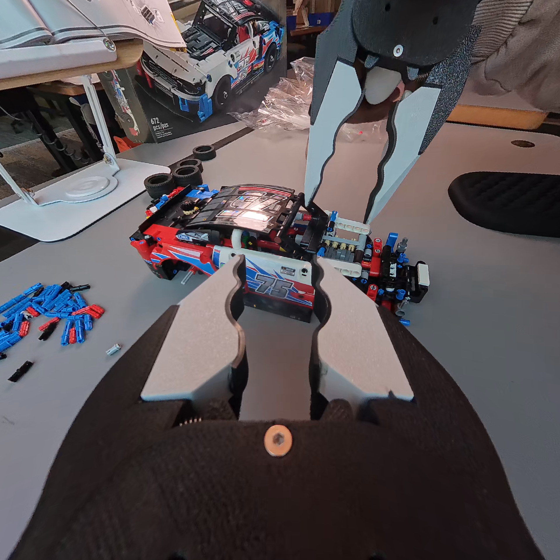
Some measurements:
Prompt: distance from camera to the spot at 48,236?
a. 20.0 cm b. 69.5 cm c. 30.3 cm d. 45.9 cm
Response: c. 30.3 cm

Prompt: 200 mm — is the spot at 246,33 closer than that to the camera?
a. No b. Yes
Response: a. No

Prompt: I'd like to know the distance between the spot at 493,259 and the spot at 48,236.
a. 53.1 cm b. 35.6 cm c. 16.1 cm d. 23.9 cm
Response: a. 53.1 cm

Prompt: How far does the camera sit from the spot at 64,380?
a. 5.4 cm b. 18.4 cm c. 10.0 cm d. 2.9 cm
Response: b. 18.4 cm

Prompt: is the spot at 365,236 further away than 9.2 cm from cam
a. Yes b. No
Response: a. Yes

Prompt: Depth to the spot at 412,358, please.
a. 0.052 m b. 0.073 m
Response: b. 0.073 m

